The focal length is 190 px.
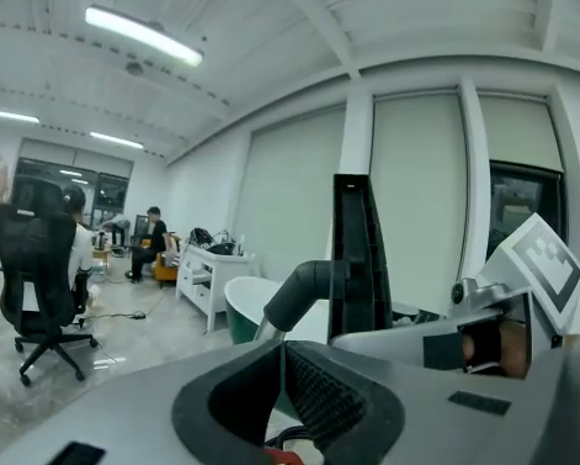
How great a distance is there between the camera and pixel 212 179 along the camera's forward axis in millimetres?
2877

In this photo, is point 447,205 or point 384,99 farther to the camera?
point 384,99

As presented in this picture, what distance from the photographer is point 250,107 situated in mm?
2237

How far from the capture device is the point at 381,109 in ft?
4.988

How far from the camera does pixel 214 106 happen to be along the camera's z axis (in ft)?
7.631

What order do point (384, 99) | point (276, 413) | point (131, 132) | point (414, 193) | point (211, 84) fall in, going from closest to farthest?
point (276, 413) → point (414, 193) → point (384, 99) → point (211, 84) → point (131, 132)

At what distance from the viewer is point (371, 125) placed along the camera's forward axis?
1.530m

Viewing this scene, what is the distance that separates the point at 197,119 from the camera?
2.849 m

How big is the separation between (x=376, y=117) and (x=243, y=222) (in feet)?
6.400

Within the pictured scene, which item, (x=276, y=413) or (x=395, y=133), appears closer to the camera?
(x=276, y=413)

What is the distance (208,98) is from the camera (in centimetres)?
221.9

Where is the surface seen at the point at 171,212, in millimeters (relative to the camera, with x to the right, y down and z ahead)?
(-2741, -500, 3884)

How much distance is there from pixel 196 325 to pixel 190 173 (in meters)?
3.104

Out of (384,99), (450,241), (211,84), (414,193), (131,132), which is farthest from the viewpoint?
(131,132)

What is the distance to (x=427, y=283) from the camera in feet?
3.736

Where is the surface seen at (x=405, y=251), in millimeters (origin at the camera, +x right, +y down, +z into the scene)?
(871, 127, 1275)

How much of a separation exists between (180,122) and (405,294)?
4.232 metres

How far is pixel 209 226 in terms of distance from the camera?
8.831 feet

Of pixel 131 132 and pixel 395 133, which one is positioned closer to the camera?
pixel 395 133

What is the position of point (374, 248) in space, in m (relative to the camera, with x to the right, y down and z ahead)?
(0.077, 0.014, 0.161)

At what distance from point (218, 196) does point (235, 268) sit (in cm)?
135.3

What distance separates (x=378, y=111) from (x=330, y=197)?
0.966 m

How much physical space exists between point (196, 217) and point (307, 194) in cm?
212.5
